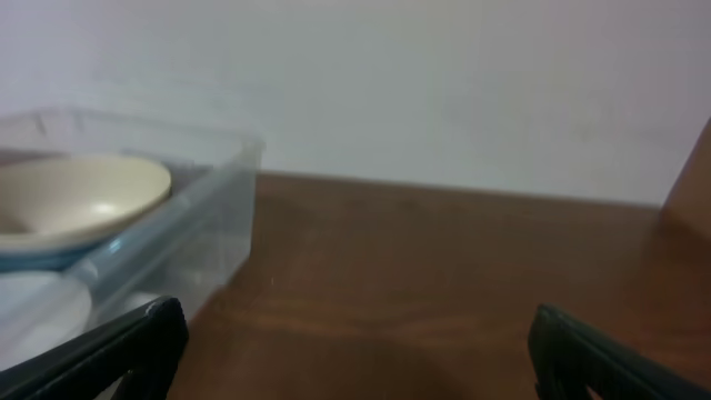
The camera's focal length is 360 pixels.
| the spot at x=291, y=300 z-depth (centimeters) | 36 |
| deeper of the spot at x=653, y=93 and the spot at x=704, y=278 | spot at x=653, y=93 |
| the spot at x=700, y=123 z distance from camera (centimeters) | 57 |
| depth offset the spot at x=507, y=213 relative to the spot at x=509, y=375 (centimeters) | 26 |
